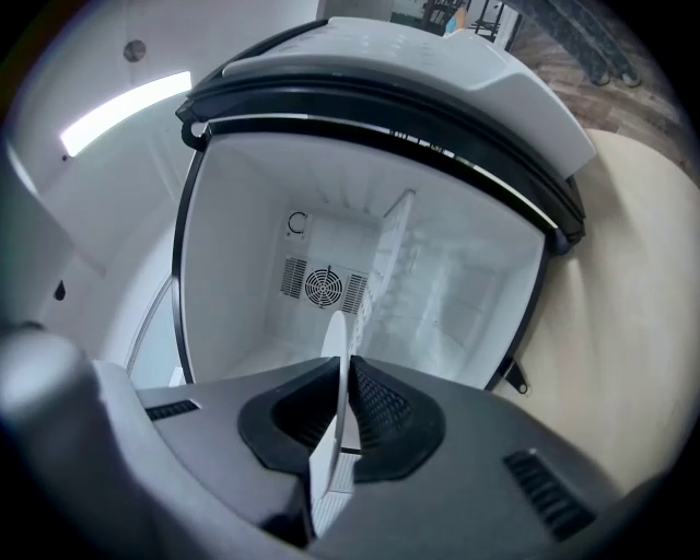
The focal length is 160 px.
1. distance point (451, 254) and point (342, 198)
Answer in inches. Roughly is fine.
approximately 9 inches
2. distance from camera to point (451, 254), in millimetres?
approximately 309 millimetres
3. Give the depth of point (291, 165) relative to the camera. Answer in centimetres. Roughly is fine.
approximately 17 centimetres
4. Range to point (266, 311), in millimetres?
approximately 377 millimetres
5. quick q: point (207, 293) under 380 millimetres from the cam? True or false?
true
